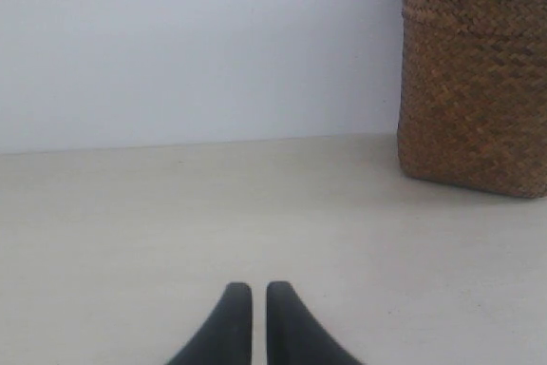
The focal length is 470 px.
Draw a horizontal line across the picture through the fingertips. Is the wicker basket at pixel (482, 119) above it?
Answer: yes
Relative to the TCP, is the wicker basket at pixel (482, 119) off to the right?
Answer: yes
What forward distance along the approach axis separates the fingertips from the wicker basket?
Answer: 36.9 centimeters
